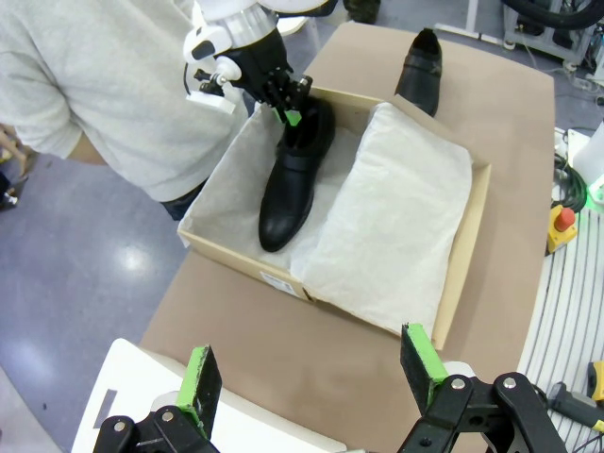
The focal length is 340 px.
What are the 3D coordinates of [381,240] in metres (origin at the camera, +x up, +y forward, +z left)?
(-0.011, 0.474, -0.112)

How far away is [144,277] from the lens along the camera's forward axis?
175.2 cm

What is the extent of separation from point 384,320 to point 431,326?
0.086 metres

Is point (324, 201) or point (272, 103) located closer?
point (272, 103)

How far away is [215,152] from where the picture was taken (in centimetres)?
79.3

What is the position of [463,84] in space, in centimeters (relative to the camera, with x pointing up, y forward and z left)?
(33.8, 67.4, -36.9)

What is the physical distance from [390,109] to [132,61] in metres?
0.468

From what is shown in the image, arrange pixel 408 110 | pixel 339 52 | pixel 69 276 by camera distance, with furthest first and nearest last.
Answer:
1. pixel 69 276
2. pixel 339 52
3. pixel 408 110

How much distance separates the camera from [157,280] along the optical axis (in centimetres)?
173.0

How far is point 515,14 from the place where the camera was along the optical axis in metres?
1.618

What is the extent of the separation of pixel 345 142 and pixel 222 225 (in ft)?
0.941

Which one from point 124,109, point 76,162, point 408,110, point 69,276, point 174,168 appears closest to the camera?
point 408,110

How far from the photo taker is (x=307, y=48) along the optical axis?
2.155 meters

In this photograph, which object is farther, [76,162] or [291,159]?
[76,162]

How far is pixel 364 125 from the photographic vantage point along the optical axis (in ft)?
2.011

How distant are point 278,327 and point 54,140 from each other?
0.558 m

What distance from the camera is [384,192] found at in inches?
19.18

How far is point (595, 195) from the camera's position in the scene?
598 mm

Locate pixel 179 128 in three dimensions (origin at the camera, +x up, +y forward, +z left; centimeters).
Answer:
(21.8, 67.1, 25.9)

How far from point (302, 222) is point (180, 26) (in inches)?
18.59

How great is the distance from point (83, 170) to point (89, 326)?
1251 mm

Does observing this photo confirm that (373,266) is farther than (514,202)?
No

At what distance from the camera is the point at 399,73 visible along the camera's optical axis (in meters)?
0.719
